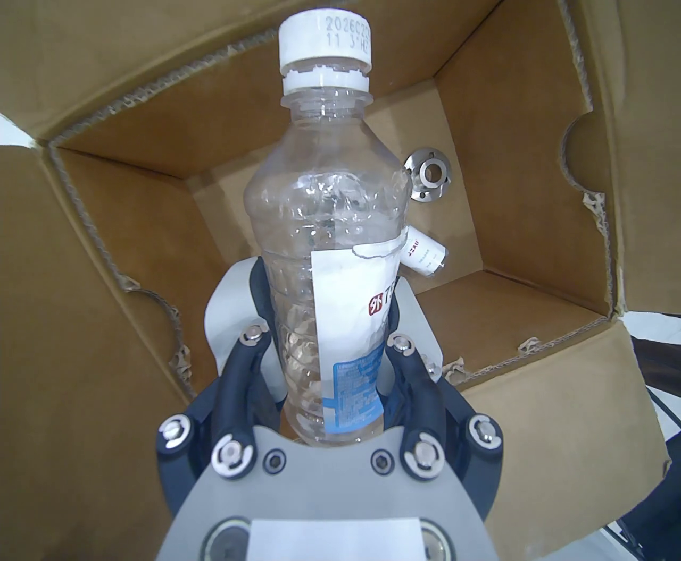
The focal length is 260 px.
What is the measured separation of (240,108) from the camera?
0.173 meters

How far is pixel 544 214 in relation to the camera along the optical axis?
188 mm

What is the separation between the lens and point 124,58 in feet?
0.357

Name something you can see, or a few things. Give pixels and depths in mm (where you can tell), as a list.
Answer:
- small white cylinder [424,256]: 262 mm
- round metal flange [426,175]: 270 mm
- clear plastic bottle [331,224]

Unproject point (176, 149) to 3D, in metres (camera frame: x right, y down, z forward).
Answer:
(-0.121, -0.105, 0.193)

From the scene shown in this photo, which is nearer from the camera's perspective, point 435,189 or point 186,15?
point 186,15

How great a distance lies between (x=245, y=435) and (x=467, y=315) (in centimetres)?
22.0

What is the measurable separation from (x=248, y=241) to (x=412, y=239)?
181 mm

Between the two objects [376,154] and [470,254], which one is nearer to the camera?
[376,154]

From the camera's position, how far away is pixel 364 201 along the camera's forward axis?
0.082 metres

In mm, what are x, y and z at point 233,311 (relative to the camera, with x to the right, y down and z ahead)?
(-41, 12, 106)

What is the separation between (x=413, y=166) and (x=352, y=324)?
234 millimetres

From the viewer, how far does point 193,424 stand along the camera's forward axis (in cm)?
6.9

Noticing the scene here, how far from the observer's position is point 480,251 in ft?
0.987

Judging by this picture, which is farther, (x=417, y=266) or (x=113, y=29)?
(x=417, y=266)

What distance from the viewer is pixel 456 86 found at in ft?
0.753

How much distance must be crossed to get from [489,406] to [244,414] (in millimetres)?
135

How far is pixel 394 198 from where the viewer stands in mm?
87
